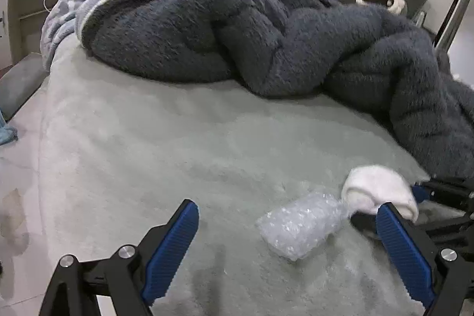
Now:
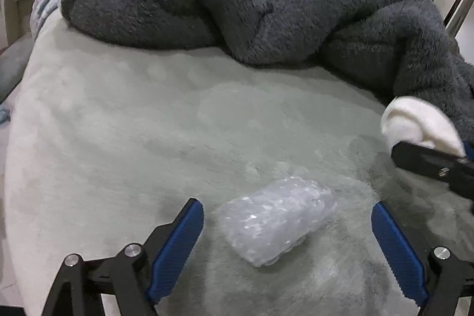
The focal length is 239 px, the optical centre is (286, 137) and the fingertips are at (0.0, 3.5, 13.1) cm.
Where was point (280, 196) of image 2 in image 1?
[309, 207]
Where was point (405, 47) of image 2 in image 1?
[399, 75]
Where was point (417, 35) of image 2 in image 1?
[408, 65]
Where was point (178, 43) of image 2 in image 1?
[200, 78]
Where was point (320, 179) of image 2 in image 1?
[334, 194]
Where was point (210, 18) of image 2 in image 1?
[228, 55]
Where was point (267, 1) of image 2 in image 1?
[277, 39]
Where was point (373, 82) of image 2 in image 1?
[371, 107]
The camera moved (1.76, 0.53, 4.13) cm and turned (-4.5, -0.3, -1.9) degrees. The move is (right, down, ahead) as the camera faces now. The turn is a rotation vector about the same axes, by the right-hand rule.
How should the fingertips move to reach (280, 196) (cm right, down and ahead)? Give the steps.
In image 1: (309, 207)
Lens distortion: small
Corrected for the turn = (309, 207) rotated by (4.5, 0.3, 1.9) degrees = (308, 188)
Parallax in x = 308 - 280 = 28 px
Pixels from centre = 308 - 286 = 22 px
Depth = (focal length * move right - pixels from centre * move ahead) / parallax = (239 * 1.76 - 22 * 4.13) / 28 = (420.64 - 90.86) / 28 = 329.78 / 28 = 11.8 cm
Right of the camera = (x - centre x) * depth / focal length = (280 - 286) * 11.8 / 239 = -0.3 cm
Down from the camera = (y - centre y) * depth / focal length = (196 - 137) * 11.8 / 239 = 2.9 cm
Offset = (right, down, depth) - fingertips = (-0.3, 2.9, 11.8) - (0.0, 3.5, 13.1) = (-0.3, -0.6, -1.3) cm
Between the fingers? yes
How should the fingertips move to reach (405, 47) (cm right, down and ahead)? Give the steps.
In image 1: (399, 75)
Lens distortion: too large to triangulate
Depth by eye ≈ 24.2 cm
Right of the camera ≈ 14.0 cm
Down from the camera ≈ -10.7 cm
Offset = (right, down, depth) - fingertips = (14.0, -10.7, 24.2) - (0.0, 3.5, 13.1) = (14.0, -14.2, 11.1) cm
Between the fingers? no
